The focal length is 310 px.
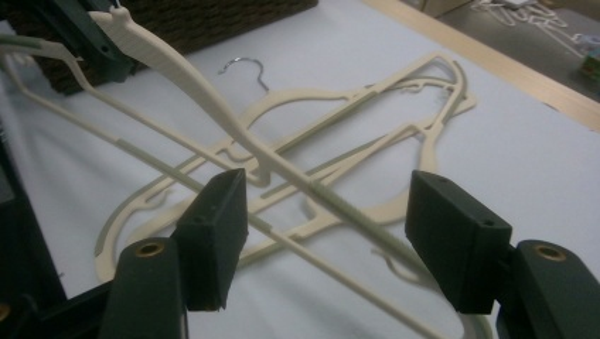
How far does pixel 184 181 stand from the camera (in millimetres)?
271

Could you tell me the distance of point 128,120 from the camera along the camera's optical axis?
12.51 inches

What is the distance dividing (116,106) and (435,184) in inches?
13.18

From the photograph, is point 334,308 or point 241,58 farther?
point 241,58

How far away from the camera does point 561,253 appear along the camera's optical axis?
66 millimetres

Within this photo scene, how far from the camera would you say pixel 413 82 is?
0.375 metres

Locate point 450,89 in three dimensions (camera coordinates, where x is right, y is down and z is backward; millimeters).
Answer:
(183, -97, -372)

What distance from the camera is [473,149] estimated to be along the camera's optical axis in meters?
0.318

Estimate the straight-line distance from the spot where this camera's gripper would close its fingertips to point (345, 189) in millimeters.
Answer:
172

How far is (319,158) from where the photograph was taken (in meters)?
0.300

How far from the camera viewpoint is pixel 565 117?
353 millimetres

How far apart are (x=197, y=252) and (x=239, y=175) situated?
32 millimetres

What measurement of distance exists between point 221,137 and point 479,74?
1.100ft

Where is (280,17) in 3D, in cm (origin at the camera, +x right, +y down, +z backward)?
(-2.7, -22.2, -44.7)

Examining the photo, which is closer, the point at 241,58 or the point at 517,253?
the point at 517,253

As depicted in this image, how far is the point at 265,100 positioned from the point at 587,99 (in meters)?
0.427

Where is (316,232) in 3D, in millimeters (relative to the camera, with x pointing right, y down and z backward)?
(14, 52, -253)

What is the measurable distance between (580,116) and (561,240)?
22.1cm

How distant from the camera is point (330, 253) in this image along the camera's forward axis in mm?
245

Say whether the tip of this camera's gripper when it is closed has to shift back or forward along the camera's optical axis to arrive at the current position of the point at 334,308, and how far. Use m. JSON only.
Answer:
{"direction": "forward", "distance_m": 0.109}

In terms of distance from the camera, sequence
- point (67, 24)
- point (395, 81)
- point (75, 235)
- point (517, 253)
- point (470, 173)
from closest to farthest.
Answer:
point (517, 253)
point (67, 24)
point (75, 235)
point (470, 173)
point (395, 81)

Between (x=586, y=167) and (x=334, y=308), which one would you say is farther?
(x=586, y=167)

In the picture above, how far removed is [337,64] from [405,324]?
0.301m

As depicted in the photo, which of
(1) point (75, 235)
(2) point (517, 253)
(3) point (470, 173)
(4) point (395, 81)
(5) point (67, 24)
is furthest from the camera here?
(4) point (395, 81)

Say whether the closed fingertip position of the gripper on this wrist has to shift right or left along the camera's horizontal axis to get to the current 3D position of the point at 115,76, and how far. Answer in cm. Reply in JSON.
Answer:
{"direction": "left", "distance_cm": 10.3}

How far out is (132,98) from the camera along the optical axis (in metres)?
0.337

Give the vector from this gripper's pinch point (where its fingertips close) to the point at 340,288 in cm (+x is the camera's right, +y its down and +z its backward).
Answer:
(2.2, 8.3, -11.7)
